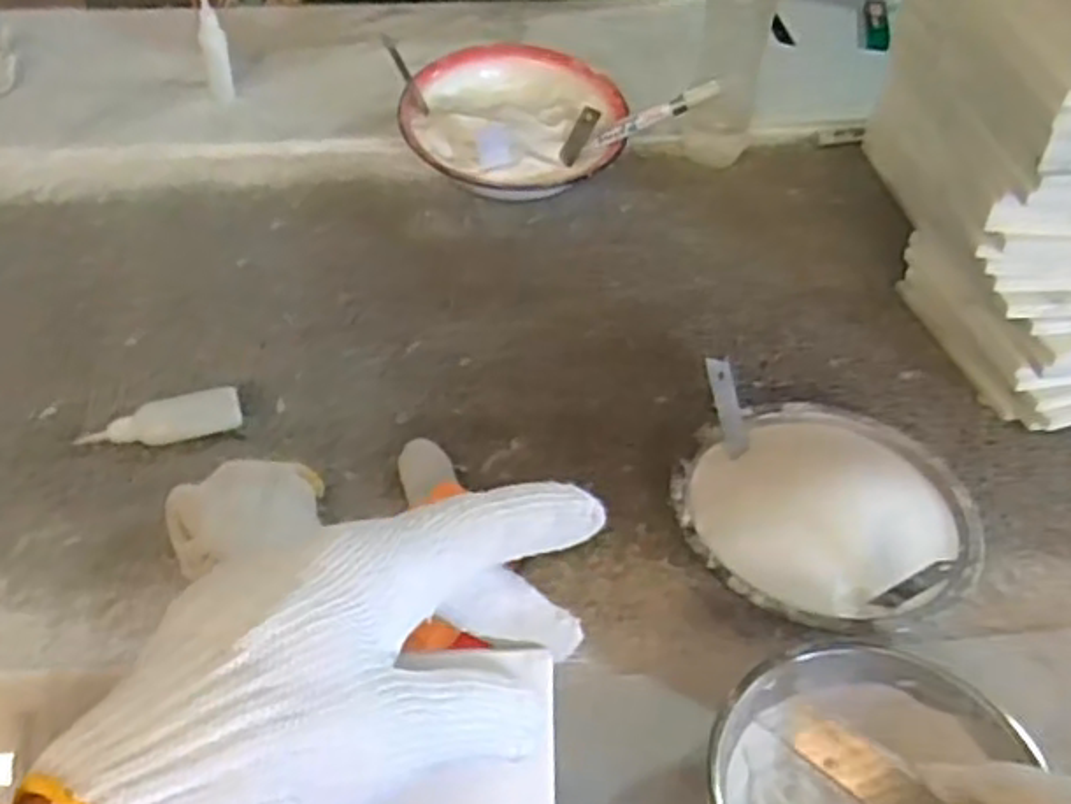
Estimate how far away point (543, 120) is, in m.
0.847
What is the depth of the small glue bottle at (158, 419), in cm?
63.8
